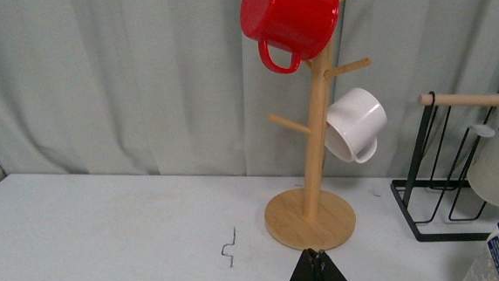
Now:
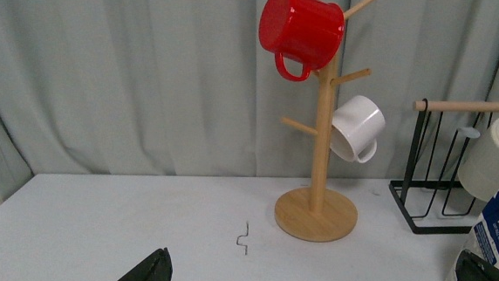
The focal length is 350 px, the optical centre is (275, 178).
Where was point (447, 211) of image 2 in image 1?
[454, 215]
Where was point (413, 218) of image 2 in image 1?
[417, 223]
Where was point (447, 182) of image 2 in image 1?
[456, 182]
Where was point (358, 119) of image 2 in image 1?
[357, 115]
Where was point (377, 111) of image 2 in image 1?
[377, 105]
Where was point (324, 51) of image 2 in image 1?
[316, 37]
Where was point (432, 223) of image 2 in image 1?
[438, 229]
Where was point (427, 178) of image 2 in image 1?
[433, 177]
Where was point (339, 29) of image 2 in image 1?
[333, 12]
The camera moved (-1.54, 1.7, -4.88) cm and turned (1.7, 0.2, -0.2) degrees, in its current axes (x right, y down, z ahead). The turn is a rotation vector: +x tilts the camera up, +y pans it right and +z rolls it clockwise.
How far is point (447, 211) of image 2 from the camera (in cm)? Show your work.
In image 1: (454, 215)
Lens distortion: small
Without the rotation = (454, 215) rotated by (-1.7, -0.2, 0.2) degrees = (453, 226)
Parallax in y = 226 - 211 = 15 px
Pixels from centre = 226 - 178 = 48 px
Depth = (focal length · move down - pixels from centre · move ahead) / parallax = (350 · 1.7 - 48 · (-4.88)) / 15 = (595 - (-234.24)) / 15 = 829.24 / 15 = 55.3 cm
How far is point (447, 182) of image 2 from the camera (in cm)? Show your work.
In image 1: (456, 182)
Lens distortion: small
Without the rotation = (456, 182) rotated by (-1.7, -0.2, 0.2) degrees = (455, 193)
Parallax in y = 193 - 182 = 11 px
Pixels from centre = 193 - 178 = 15 px
Depth = (focal length · move down - pixels from centre · move ahead) / parallax = (350 · 1.7 - 15 · (-4.88)) / 11 = (595 - (-73.2)) / 11 = 668.2 / 11 = 60.7 cm
